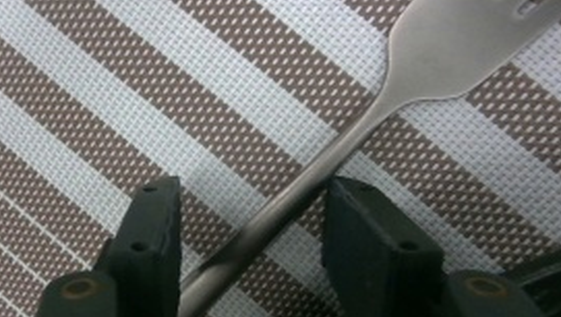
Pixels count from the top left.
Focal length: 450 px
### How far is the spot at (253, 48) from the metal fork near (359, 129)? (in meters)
It comes to 0.031 m.

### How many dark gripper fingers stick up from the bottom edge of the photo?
There are two dark gripper fingers.

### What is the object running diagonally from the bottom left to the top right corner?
It is a metal fork.

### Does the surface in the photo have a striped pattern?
Yes, the surface has brown and whitish stripes.

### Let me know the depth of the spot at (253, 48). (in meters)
Maybe 0.109 m.

